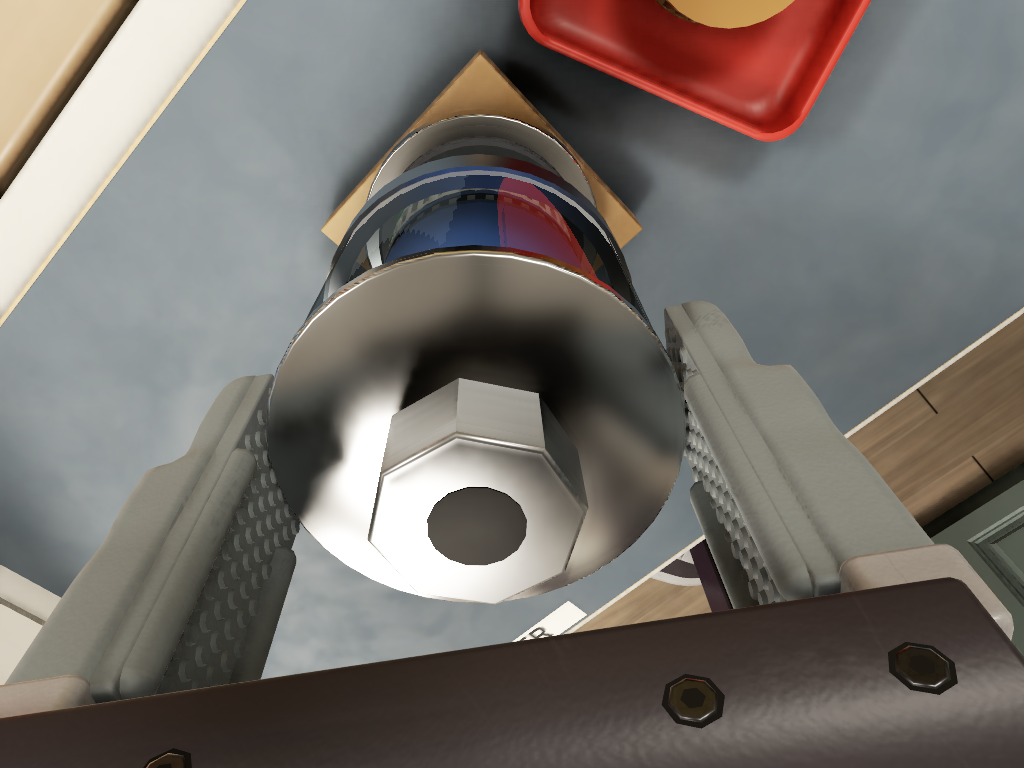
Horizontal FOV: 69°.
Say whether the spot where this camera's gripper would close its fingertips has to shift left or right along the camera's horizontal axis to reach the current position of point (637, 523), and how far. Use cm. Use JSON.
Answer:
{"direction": "right", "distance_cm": 3.1}

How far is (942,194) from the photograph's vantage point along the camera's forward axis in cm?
27.8

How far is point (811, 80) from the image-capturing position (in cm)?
24.0

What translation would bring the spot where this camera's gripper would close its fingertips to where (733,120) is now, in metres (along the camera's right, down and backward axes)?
(0.079, -0.089, -0.088)

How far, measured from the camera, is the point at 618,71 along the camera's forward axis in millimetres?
232

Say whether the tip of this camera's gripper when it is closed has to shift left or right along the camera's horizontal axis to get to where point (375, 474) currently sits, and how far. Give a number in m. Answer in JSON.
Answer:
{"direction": "left", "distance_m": 0.018}

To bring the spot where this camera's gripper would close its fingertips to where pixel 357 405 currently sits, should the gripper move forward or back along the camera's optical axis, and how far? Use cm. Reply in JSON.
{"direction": "back", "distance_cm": 2.6}

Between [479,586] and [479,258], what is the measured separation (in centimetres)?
5.4

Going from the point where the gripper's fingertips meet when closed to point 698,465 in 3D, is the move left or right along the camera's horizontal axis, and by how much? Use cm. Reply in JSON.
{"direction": "right", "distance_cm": 4.0}

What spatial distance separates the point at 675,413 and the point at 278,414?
71 mm

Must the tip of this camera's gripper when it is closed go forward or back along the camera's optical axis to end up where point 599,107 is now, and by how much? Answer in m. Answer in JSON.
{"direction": "forward", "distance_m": 0.105}

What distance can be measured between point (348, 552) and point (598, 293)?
0.234 ft

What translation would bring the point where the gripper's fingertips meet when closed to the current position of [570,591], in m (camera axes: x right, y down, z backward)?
(0.036, 0.100, -0.215)

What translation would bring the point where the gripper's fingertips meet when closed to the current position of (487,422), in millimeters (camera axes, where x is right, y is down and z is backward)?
(3, 3, 39)

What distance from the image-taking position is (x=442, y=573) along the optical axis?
123 millimetres

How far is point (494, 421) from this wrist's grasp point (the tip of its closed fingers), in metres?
0.039

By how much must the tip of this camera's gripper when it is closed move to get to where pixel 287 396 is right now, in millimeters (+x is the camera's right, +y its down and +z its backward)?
(-32, -1, 25)

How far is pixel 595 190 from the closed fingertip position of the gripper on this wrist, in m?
0.127

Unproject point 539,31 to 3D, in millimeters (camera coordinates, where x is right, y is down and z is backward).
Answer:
(8, -108, -226)

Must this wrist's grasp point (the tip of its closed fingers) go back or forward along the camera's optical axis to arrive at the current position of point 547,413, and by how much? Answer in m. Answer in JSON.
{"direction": "back", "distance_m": 0.029}
